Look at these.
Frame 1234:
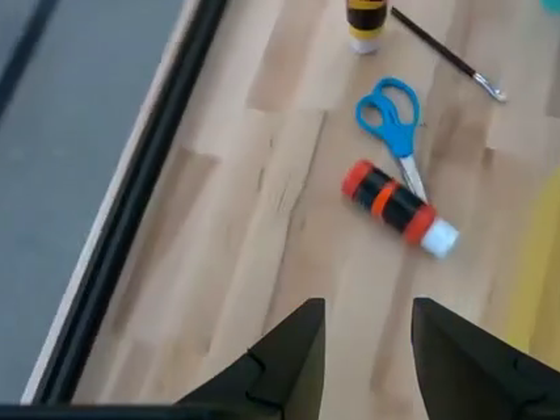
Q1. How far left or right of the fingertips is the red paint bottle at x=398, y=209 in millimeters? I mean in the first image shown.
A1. right by 40 millimetres

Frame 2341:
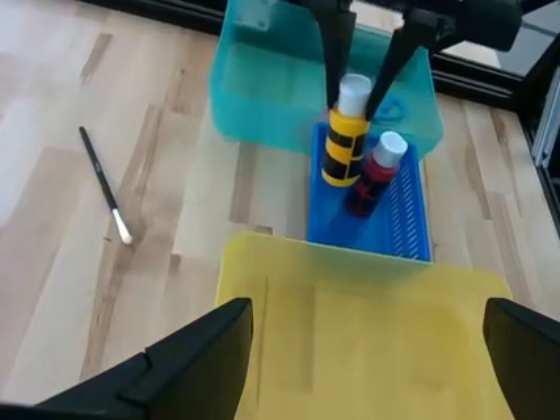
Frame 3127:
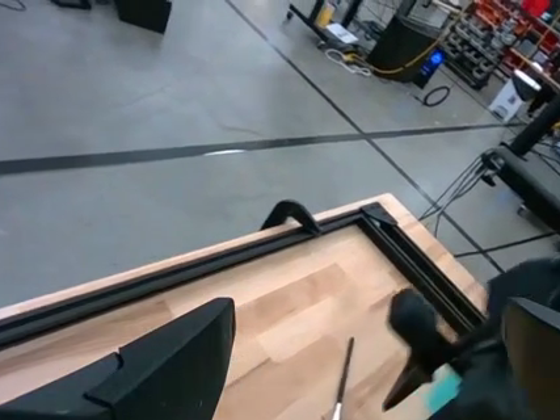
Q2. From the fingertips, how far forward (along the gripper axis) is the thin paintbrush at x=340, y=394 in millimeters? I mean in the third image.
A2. ~317 millimetres

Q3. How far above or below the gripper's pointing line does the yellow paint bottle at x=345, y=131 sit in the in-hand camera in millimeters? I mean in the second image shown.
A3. up by 21 millimetres

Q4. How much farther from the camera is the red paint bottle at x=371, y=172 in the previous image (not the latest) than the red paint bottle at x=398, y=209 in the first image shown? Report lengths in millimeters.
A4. 70 millimetres

